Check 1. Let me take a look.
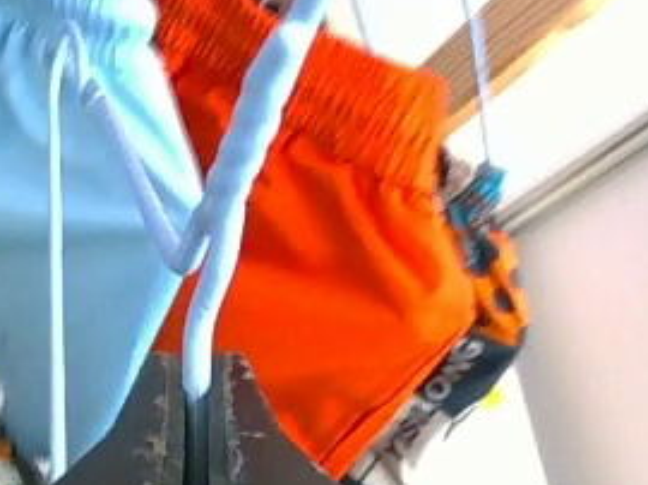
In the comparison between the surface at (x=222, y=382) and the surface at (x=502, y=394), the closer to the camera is the surface at (x=222, y=382).
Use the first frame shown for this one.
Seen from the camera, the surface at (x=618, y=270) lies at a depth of 46.6 inches.
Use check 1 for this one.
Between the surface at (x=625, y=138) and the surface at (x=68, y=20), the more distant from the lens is the surface at (x=625, y=138).
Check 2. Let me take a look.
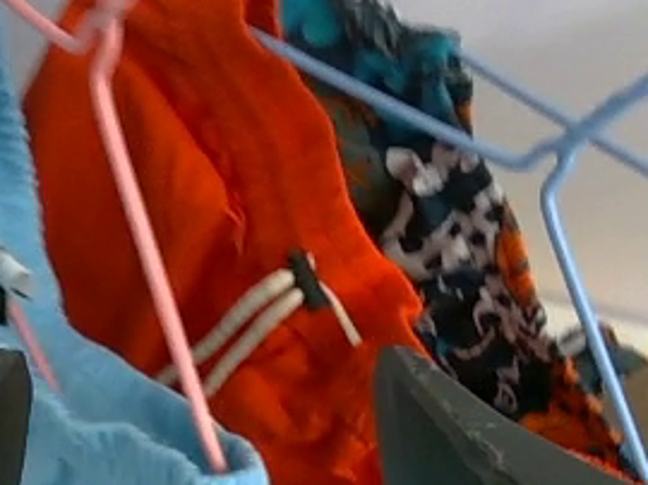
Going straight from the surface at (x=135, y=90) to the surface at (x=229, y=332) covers 4.6 inches.
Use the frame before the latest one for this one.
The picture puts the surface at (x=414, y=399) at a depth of 19.6 inches.
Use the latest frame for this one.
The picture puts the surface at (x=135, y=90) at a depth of 15.7 inches.
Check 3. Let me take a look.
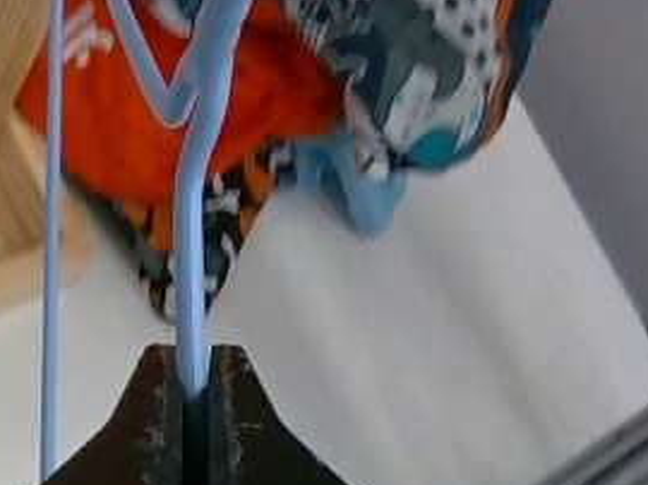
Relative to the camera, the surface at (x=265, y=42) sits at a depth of 22.2 inches.
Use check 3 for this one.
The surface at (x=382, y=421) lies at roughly 25.9 inches from the camera.
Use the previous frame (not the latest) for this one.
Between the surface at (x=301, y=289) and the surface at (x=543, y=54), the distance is 17.8 inches.
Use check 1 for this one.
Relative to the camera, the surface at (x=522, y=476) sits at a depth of 42.2 inches.
